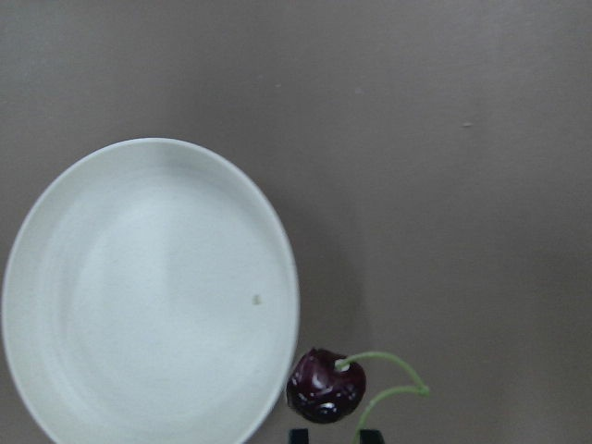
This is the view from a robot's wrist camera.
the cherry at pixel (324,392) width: 27 millimeters
